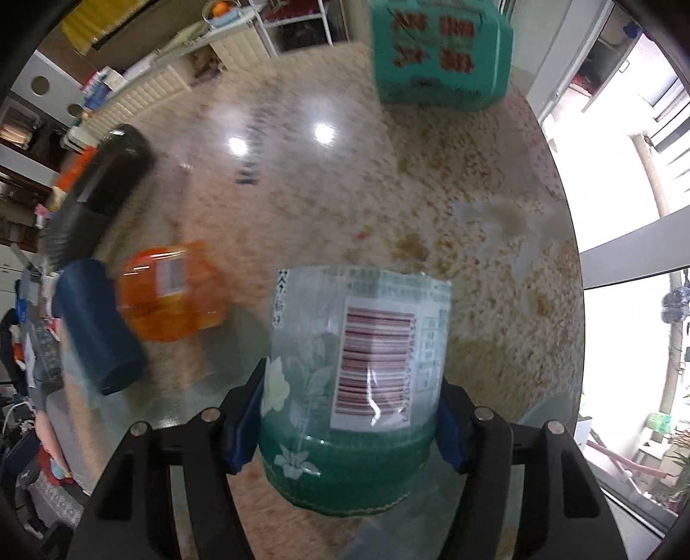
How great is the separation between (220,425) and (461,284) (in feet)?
0.53

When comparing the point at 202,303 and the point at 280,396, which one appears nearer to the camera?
the point at 280,396

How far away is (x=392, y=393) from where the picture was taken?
72mm

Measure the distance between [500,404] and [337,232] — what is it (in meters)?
0.17

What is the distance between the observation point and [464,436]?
6.8 centimetres

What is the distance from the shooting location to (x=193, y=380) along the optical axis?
0.19 m

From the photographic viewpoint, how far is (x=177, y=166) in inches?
8.52

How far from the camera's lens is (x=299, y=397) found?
7.3 centimetres

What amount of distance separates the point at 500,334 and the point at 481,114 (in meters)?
0.19

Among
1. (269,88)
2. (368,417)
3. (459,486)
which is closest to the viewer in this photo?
(368,417)

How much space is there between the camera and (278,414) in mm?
75

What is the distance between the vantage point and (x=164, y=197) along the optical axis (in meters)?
0.21

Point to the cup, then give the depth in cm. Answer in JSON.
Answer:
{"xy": [354, 379], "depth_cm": 7.1}

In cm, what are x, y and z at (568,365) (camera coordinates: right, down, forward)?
(17.6, 5.8, 15.1)

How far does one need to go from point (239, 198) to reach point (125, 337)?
0.540 ft

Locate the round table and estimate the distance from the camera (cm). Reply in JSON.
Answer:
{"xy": [496, 302], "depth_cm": 16.5}

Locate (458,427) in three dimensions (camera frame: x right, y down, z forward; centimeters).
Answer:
(3.5, 4.3, 7.2)

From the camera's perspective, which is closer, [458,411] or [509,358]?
[458,411]

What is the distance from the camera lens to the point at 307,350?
0.08 metres
